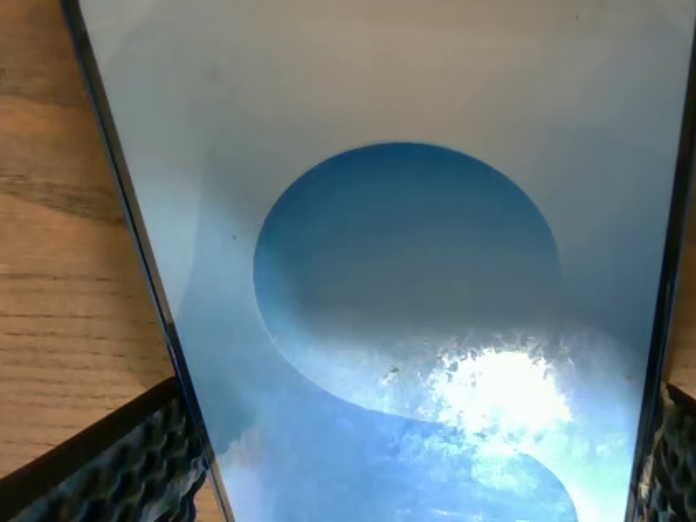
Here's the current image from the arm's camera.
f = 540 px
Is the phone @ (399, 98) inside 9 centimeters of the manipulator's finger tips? yes
